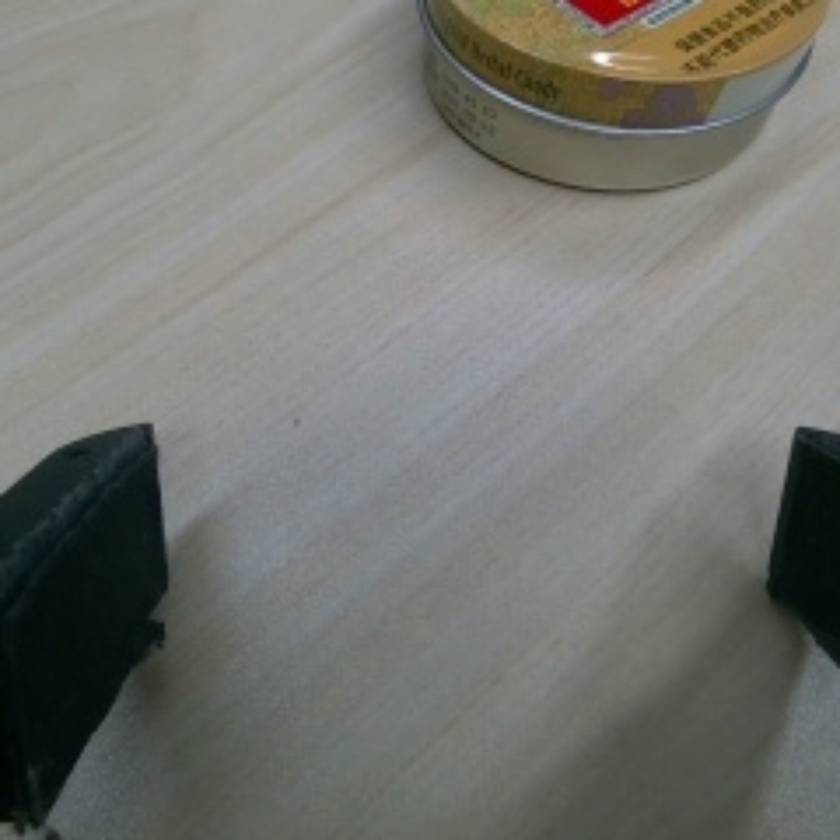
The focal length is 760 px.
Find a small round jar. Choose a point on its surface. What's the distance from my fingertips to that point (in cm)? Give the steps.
Where the fingertips would meet: at (471, 463), depth ≈ 11.2 cm
Small round jar: at (610, 96), depth ≈ 11.7 cm
Forward = object depth - fingertip depth = 11.7 - 11.2 = 0.5 cm
Right of the fingertips ≈ 2.2 cm
Down from the fingertips ≈ -5.7 cm
Straight-line distance = sqrt(forward^2 + right^2 + down^2) = sqrt(0.5^2 + 2.2^2 + (-5.7)^2) = 6.1 cm
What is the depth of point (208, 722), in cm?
9.4
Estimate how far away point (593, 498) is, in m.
0.108
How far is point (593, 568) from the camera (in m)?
0.103
